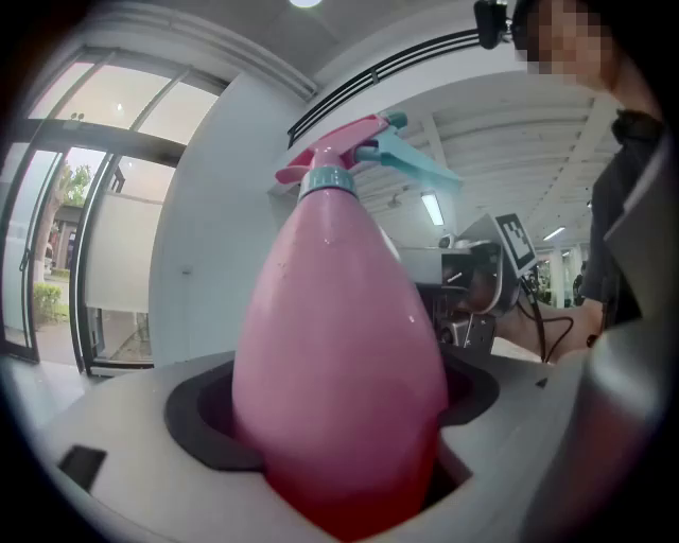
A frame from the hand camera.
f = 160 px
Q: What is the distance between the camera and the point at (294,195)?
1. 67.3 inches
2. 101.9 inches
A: 1
